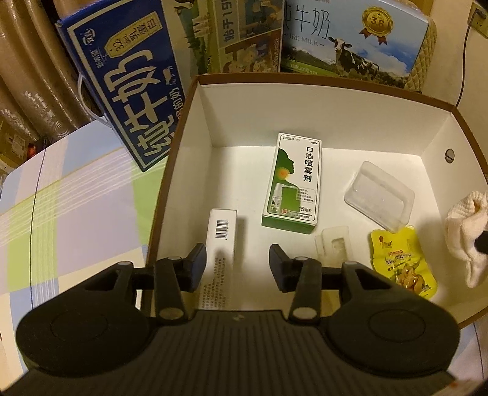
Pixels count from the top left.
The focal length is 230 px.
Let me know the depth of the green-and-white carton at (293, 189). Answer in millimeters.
About 235 millimeters.

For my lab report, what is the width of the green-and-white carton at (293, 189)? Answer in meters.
0.055 meters

